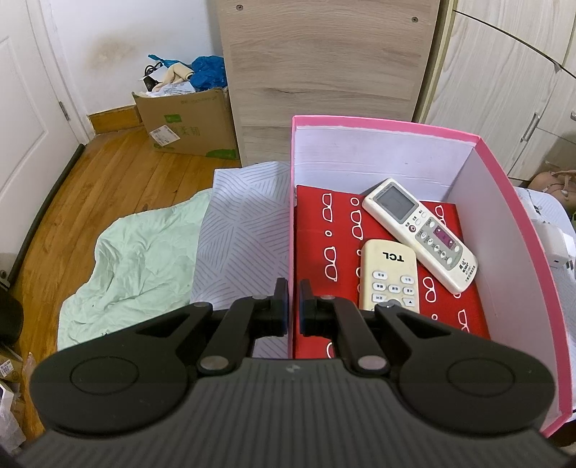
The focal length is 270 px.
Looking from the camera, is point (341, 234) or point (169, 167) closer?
point (341, 234)

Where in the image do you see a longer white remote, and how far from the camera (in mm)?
(419, 234), 247 mm

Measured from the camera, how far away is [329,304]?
9.7 cm

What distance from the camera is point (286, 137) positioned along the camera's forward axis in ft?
2.22

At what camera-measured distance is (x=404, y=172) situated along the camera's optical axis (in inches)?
10.89

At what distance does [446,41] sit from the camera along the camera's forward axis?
392mm

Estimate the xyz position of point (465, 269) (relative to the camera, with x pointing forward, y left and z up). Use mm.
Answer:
(229, -175, -47)

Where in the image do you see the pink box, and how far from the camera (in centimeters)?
[515,252], 17.9 centimeters

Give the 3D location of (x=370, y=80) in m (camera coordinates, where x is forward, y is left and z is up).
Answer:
(0.521, -0.174, 0.317)

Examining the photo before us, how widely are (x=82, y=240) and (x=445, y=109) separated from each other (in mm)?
1111

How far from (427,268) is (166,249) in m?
0.60

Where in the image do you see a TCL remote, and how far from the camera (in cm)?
(391, 275), 22.0 cm

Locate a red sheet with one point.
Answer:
(324, 230)

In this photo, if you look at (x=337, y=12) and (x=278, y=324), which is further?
(x=337, y=12)

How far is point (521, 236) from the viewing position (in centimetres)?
17.2

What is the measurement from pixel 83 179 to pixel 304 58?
3.201 feet

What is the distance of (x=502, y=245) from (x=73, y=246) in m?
1.04

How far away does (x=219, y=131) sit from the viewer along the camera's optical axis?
0.76 metres

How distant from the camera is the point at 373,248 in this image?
235 mm

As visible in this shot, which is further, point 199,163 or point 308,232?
point 199,163

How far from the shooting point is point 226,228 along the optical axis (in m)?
0.28
